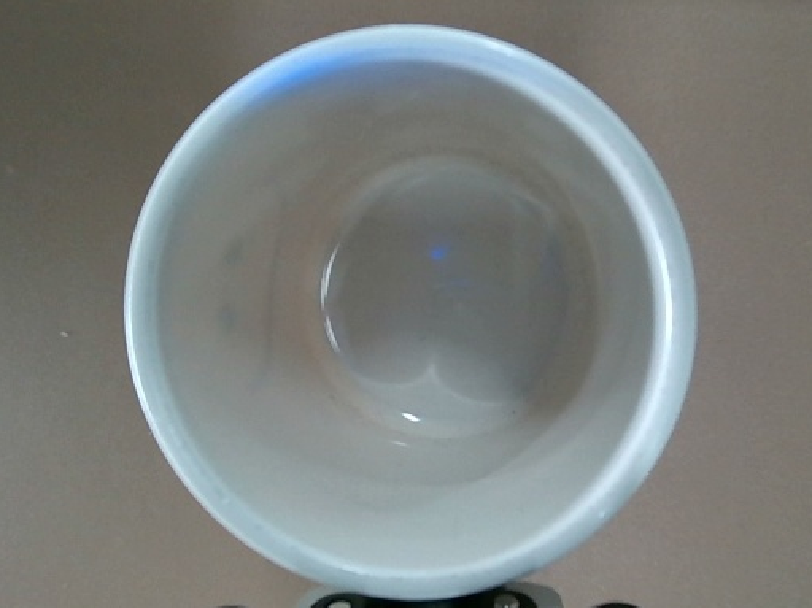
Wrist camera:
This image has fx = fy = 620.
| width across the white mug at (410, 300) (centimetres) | 10 |
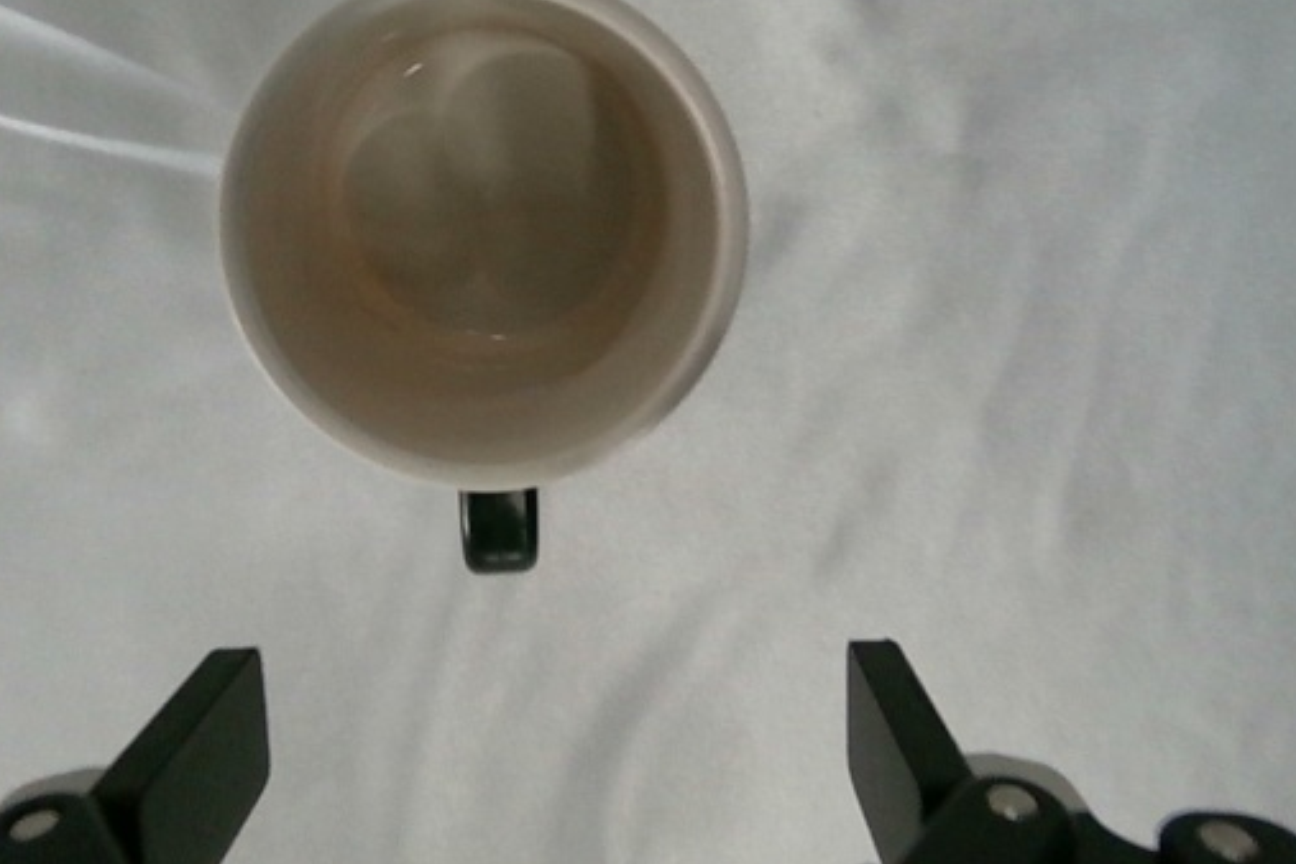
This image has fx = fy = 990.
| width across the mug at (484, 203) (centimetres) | 11 |
